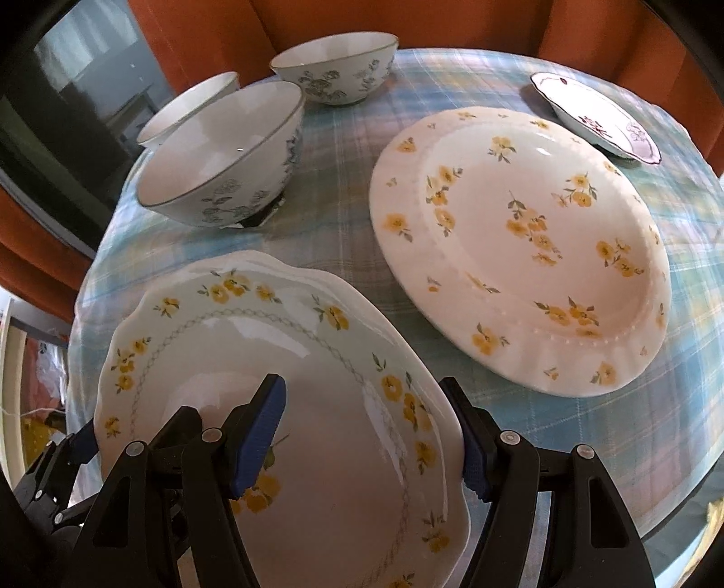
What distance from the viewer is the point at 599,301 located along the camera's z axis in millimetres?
114

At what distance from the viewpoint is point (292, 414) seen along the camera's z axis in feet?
0.39

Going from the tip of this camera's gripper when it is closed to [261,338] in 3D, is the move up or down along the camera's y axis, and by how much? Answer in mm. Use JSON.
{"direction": "up", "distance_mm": 23}

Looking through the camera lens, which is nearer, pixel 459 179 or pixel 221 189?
pixel 221 189

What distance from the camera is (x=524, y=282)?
0.13m

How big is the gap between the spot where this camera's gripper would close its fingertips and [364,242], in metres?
0.08

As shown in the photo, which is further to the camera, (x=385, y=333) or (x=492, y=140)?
(x=492, y=140)

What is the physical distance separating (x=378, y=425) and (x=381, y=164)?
13.3cm

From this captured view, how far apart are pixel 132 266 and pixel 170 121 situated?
0.18 m

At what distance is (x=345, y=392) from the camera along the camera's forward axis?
0.12 metres

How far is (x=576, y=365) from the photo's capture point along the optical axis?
87 millimetres

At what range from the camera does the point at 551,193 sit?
14.7 centimetres

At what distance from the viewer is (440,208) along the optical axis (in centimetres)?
14.4

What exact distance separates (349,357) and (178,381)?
0.10m

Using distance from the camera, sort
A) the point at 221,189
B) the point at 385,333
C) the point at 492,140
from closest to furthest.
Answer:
the point at 385,333
the point at 221,189
the point at 492,140

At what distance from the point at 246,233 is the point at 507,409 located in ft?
0.63

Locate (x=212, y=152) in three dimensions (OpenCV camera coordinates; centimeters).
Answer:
(-11.3, -12.1, 16.8)

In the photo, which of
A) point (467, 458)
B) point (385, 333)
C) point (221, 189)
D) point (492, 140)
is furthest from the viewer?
point (492, 140)

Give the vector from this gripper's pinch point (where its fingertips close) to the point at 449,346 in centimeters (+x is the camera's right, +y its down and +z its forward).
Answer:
(4.3, -1.8, 0.3)

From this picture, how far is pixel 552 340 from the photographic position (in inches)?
3.72

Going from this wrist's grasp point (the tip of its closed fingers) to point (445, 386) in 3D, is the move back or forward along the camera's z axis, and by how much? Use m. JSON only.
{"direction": "back", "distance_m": 0.033}

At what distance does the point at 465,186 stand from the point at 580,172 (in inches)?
3.84

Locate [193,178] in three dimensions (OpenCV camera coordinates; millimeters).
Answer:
(-126, -99, 166)

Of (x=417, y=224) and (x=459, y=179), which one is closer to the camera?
(x=417, y=224)

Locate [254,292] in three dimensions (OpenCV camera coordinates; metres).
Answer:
(-0.048, -0.008, 0.120)

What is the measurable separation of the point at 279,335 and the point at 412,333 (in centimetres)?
6.4

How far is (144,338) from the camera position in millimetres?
125
